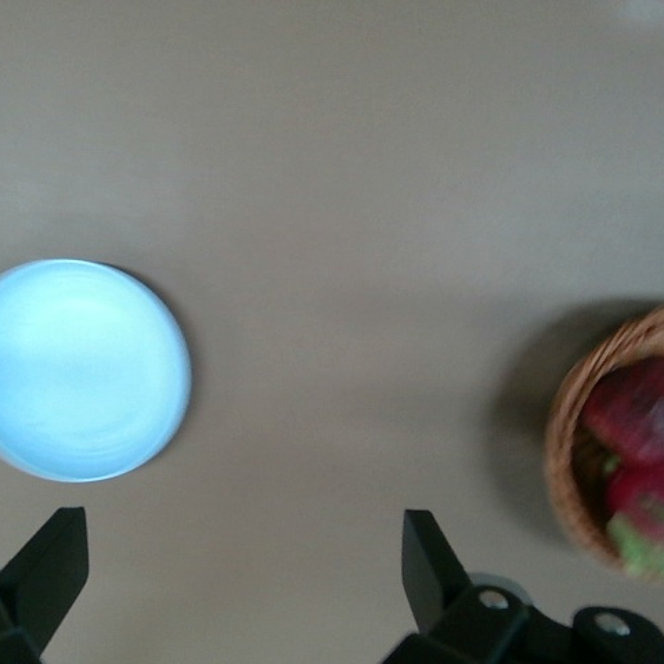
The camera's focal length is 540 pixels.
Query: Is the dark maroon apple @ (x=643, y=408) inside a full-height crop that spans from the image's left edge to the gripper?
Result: no
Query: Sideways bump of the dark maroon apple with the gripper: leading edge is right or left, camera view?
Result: right
